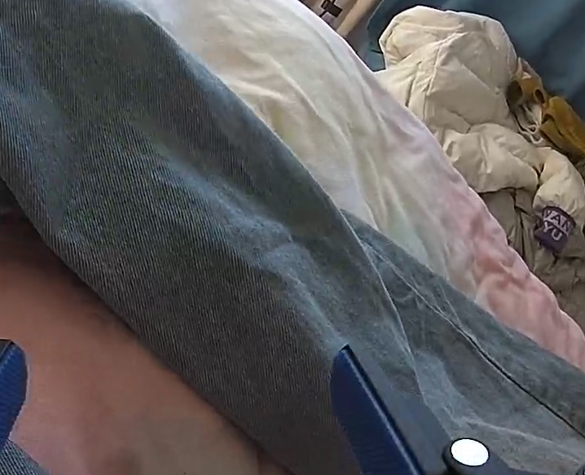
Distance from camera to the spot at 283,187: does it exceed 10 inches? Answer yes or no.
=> No
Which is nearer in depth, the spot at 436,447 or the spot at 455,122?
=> The spot at 436,447
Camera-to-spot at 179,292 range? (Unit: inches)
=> 7.0 inches
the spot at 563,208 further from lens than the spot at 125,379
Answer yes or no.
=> Yes
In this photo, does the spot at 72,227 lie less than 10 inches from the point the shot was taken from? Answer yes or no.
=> Yes
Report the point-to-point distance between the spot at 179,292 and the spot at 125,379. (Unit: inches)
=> 1.5 inches
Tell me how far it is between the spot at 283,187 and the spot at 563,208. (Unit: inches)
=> 36.0 inches
